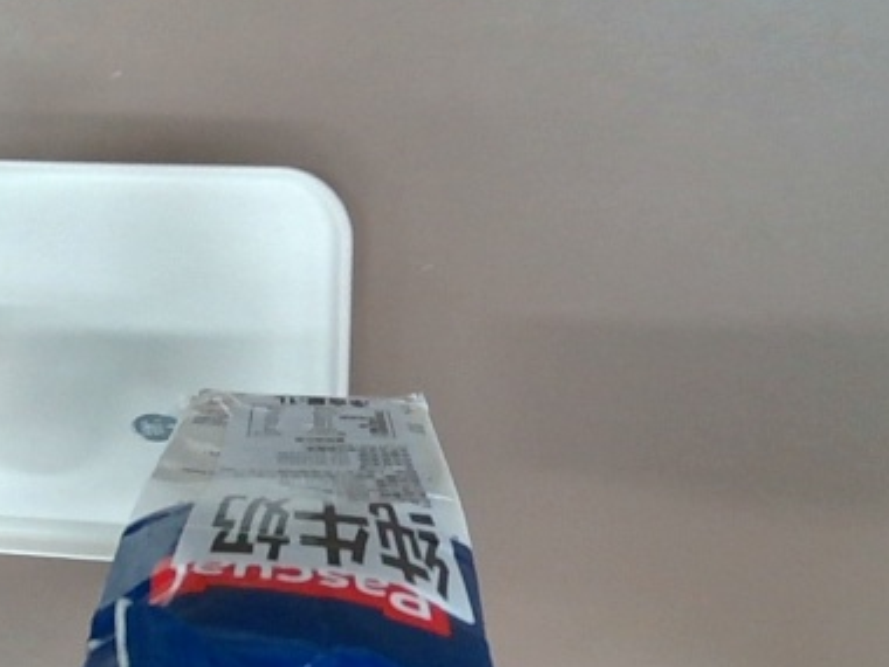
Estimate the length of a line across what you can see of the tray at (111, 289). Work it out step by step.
Physical size ~ 21.8 cm
Edge pixels: (43, 552), (54, 164)
Size in the image = sqrt((54 - 43)**2 + (552 - 164)**2) = 388 px
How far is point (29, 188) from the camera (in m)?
0.44
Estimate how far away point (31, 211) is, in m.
0.45
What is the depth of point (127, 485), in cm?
50.7
